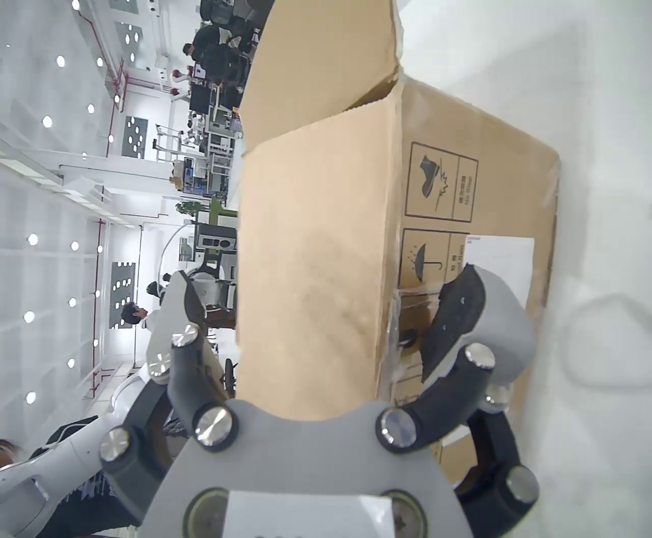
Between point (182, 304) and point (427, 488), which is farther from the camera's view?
point (182, 304)

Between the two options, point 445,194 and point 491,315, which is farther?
point 445,194

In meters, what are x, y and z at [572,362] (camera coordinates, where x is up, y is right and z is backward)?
(-0.073, 0.186, -0.159)

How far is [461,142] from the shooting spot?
11.8 centimetres

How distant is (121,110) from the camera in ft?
17.505

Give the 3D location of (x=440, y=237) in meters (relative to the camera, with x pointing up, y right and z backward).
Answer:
(0.012, 0.061, -0.119)

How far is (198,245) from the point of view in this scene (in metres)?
0.393

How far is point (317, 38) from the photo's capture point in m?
0.157

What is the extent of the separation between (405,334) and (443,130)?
10.1cm

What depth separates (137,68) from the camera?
5.109 metres

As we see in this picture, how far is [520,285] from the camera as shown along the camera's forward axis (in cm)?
15.5

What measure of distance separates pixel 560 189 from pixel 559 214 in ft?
0.061

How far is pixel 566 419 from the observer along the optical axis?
16.0 cm

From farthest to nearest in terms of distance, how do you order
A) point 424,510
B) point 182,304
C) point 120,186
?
point 120,186, point 182,304, point 424,510

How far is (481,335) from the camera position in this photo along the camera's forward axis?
7.0 centimetres

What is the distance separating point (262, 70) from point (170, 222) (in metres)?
6.810

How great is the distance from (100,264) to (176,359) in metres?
7.938

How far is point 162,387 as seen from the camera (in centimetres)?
7.5

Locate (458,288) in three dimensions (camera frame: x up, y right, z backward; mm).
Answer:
(-10, 52, -88)

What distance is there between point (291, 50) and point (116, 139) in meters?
7.488

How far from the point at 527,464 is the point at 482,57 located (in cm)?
37.0

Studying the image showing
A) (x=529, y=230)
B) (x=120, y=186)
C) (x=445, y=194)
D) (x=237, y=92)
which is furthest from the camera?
(x=120, y=186)

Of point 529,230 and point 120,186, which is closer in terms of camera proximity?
point 529,230
